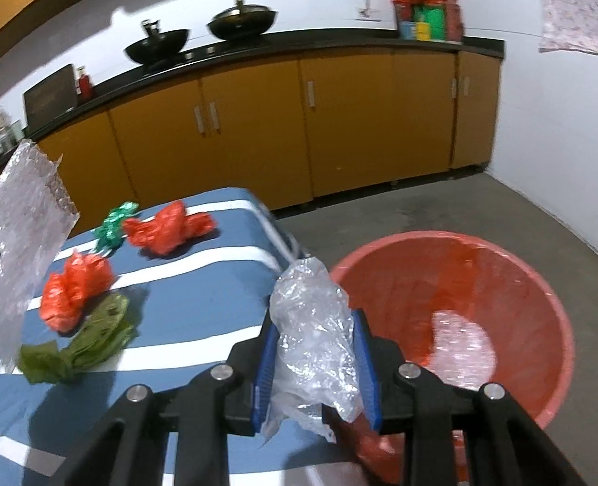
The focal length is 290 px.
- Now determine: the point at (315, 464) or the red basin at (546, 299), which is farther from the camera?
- The red basin at (546, 299)
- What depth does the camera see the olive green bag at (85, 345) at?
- 23.2 cm
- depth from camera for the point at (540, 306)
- 23.2 cm
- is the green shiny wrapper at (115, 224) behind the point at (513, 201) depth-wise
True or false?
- False
